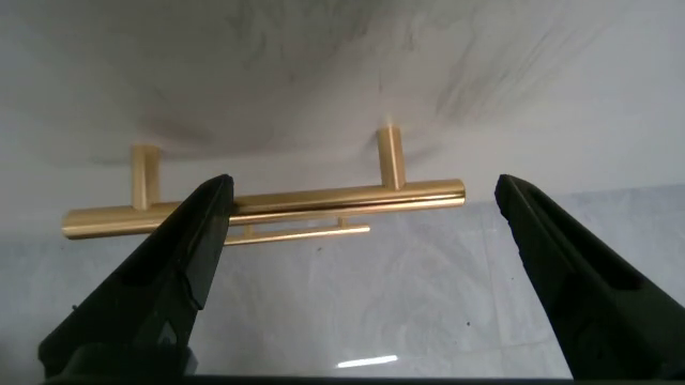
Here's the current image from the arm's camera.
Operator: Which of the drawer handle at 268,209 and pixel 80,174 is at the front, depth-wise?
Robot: The drawer handle at 268,209, it seems.
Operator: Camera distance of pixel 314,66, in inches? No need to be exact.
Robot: The camera is 5 inches from pixel 314,66.
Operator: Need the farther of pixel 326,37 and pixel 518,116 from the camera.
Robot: Pixel 518,116 is further away.
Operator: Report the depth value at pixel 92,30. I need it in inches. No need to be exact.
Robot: 4 inches.
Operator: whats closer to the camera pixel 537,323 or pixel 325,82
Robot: pixel 325,82
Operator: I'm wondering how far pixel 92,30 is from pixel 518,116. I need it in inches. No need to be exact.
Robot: Around 8 inches.
